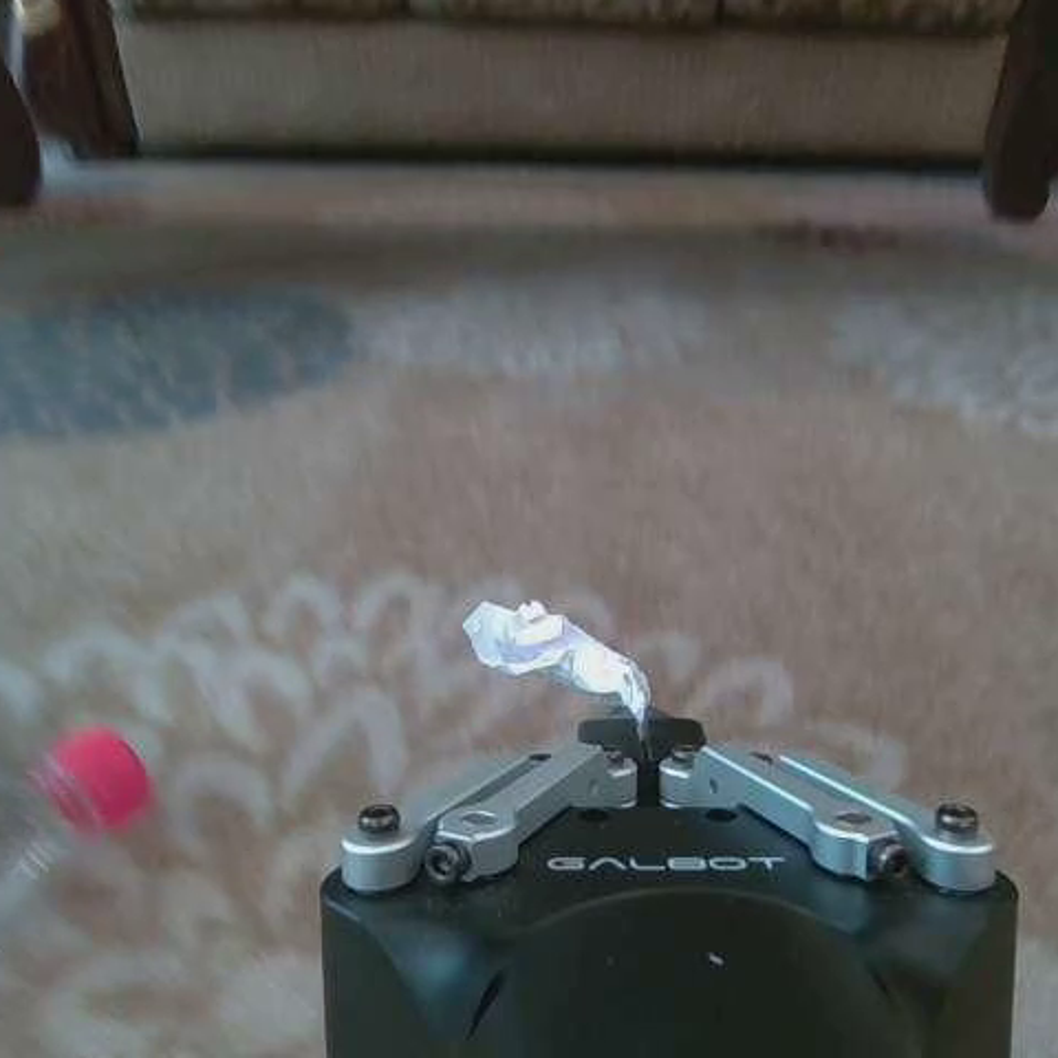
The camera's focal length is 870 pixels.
estimated width of the red cap: 3.4 centimetres.
